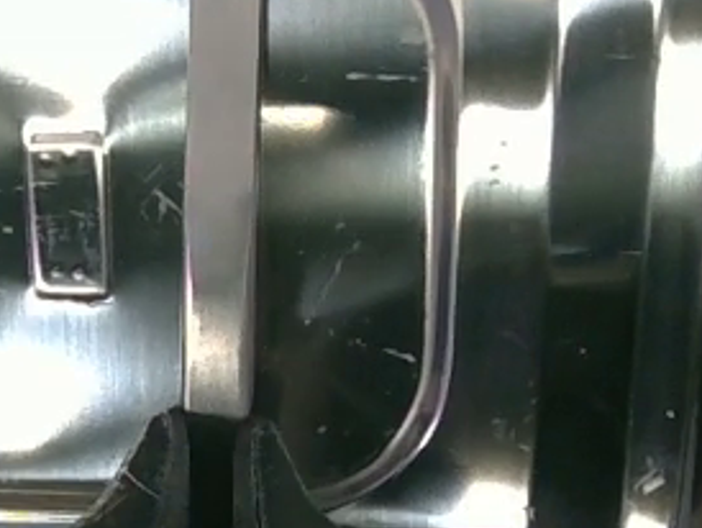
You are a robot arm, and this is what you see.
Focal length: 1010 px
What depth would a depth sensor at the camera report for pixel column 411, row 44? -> roughly 144 mm
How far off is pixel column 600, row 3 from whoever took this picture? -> roughly 142 mm
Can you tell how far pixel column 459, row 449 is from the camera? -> roughly 155 mm
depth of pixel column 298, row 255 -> roughly 149 mm
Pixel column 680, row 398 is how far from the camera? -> roughly 148 mm
